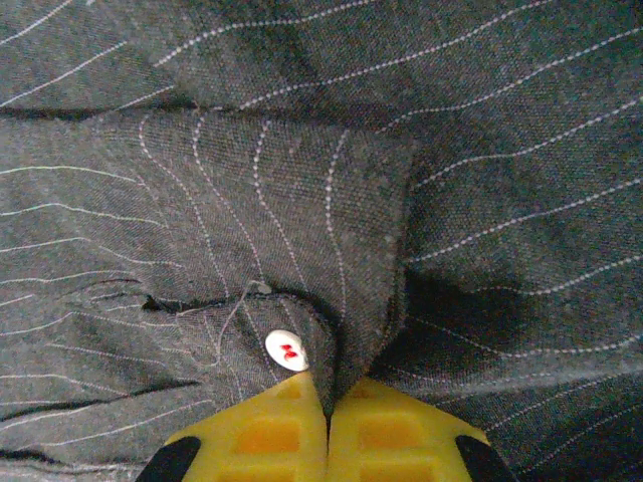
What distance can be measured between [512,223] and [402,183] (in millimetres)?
28

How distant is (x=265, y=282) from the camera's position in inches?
3.71

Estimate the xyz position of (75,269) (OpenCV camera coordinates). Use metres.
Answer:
(-0.076, 0.007, 0.121)

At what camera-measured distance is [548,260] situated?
0.081 meters

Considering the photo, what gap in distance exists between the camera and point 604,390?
9.3 cm

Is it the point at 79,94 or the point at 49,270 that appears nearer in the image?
the point at 79,94

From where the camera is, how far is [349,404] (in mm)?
75

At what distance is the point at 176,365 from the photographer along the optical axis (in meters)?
0.122

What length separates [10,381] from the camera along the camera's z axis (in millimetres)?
139

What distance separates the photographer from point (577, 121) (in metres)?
0.078

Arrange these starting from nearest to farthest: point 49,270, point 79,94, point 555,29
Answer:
point 555,29, point 79,94, point 49,270

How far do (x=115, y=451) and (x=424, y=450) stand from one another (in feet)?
0.402

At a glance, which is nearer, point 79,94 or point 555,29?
point 555,29

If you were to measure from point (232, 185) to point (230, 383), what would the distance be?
0.056 meters

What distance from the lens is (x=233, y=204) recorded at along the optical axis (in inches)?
3.29

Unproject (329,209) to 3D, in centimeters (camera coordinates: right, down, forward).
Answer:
(0.1, -0.7, 7.2)

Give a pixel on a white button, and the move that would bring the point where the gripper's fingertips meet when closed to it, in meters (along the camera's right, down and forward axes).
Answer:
[286,350], offset (-0.009, -0.010, 0.002)

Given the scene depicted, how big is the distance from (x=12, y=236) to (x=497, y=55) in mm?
139
